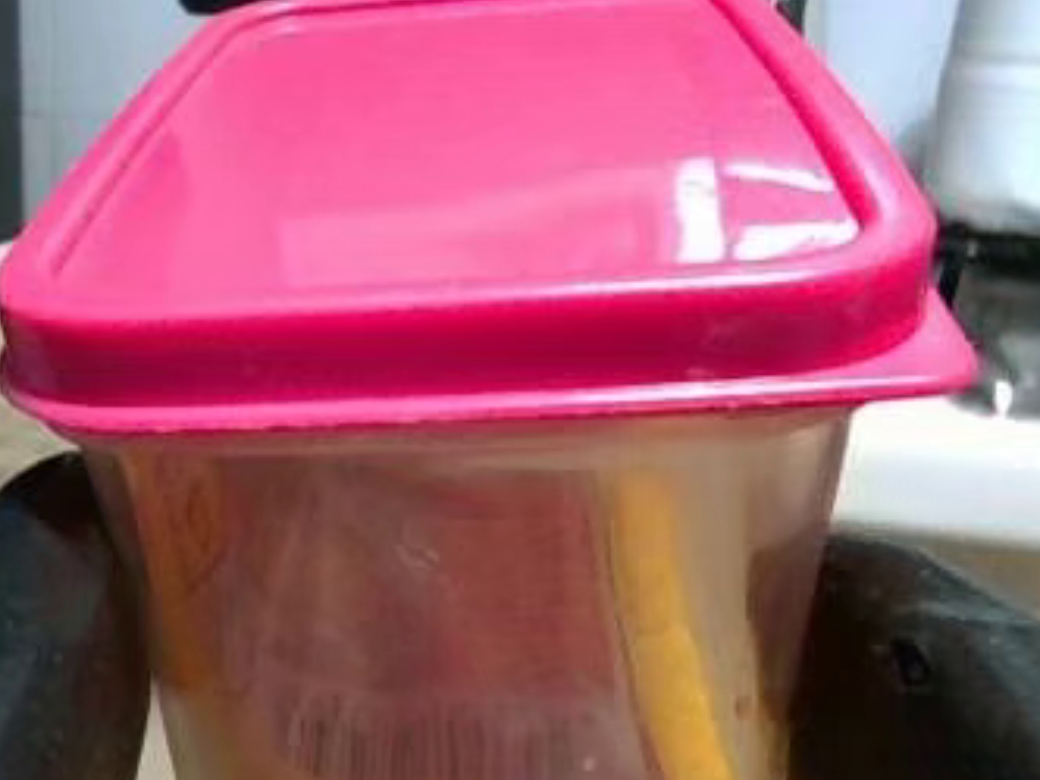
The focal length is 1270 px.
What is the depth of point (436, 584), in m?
0.087
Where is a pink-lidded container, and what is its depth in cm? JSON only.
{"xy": [458, 321], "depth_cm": 7.2}
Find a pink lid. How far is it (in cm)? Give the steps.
Location: (540, 195)
Endpoints: (34, 223), (907, 177)
Span in pixels = √((907 - 34)² + (223 - 177)²) = 874 px
Physical span ≈ 6.1 cm
Distance = focal length × physical span / span in pixels = 1270 × 6.1 / 874 = 8.9 cm
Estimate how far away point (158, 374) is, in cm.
7.6
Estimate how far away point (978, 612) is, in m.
0.077
